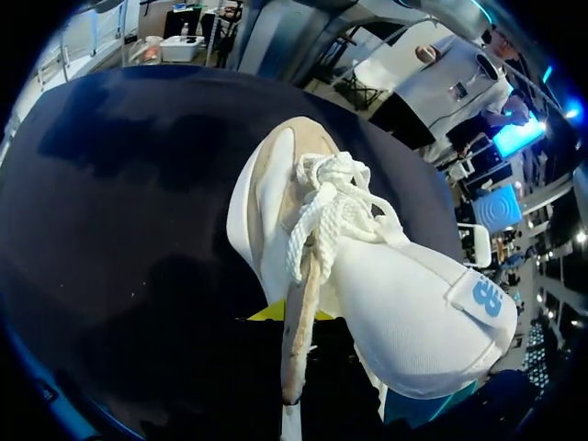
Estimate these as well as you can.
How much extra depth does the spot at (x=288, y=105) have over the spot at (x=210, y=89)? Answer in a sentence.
I'd say 6.4 cm.
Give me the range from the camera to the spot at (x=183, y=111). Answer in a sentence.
I'd estimate 24.4 cm.
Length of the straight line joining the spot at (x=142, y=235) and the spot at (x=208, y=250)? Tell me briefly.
8.5 cm
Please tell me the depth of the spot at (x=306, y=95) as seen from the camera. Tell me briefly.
Approximately 38.2 cm.
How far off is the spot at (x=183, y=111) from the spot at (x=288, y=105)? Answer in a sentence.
It's about 20.8 cm.
